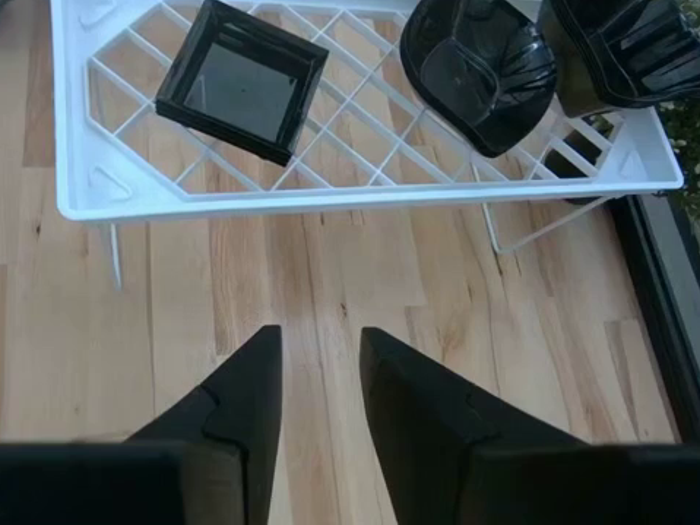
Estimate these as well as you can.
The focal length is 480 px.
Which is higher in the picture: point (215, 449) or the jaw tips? The jaw tips are higher in the picture.
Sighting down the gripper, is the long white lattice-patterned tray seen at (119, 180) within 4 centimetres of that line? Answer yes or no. no
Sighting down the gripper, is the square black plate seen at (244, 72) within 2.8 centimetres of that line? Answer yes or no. no
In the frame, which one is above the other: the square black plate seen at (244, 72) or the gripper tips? The square black plate seen at (244, 72) appears above the gripper tips in the frame.
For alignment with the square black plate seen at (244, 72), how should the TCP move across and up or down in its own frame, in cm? Shift 2.8 centimetres to the left and 6.2 centimetres up.
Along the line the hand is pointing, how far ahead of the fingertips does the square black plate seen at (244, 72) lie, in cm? 13.8 centimetres along the approach axis.
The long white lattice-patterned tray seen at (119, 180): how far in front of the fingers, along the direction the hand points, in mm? Something like 112 millimetres.
